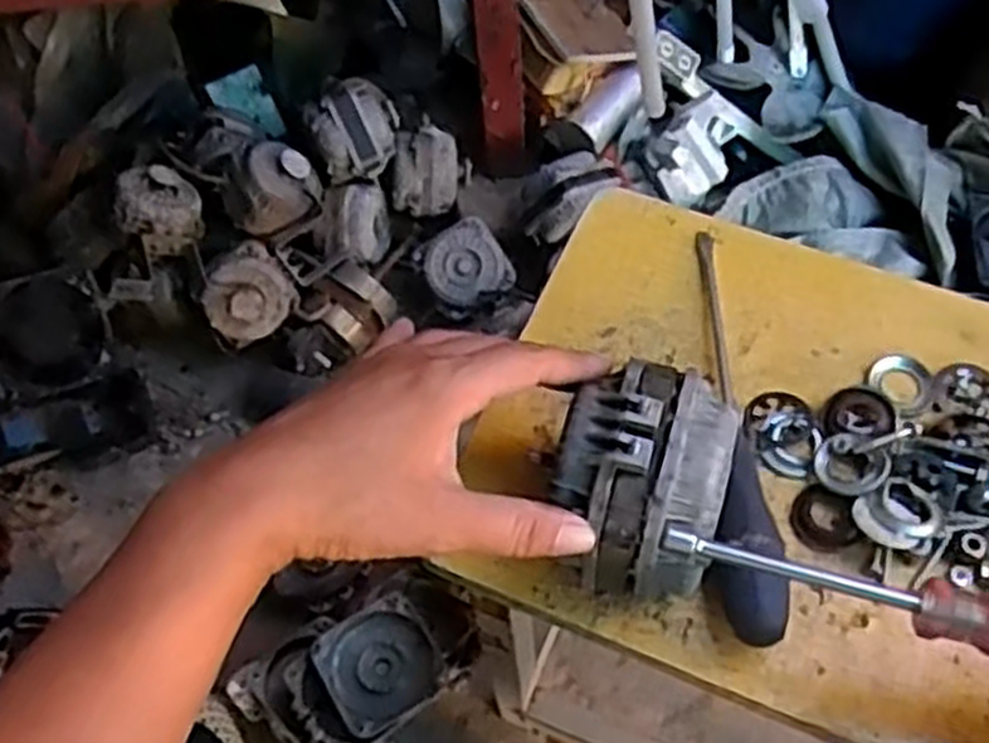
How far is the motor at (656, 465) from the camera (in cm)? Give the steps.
Edge pixels: (640, 360), (642, 598)
Actual span parallel to the image plane ≈ 10.0 cm
Span in the image = √((642 - 640)² + (598 - 360)²) = 238 px
Focal length ≈ 1010 px
Distance = focal length × actual span / span in the image = 1010 × 10.0 / 238 = 42.4 cm
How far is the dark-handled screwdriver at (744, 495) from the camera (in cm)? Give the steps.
Edge pixels: (703, 232), (760, 647)
Actual span parallel to the image plane ≈ 19.6 cm
Span in the image = √((760 - 703)² + (647 - 232)²) = 419 px
Distance = focal length × actual span / span in the image = 1010 × 19.6 / 419 = 47.2 cm
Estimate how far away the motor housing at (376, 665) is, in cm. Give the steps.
Edge pixels: (328, 696), (432, 636)
Actual span parallel to the image plane ≈ 9.0 cm
Span in the image = √((432 - 328)² + (696 - 636)²) = 120 px
Distance = focal length × actual span / span in the image = 1010 × 9.0 / 120 = 75.8 cm
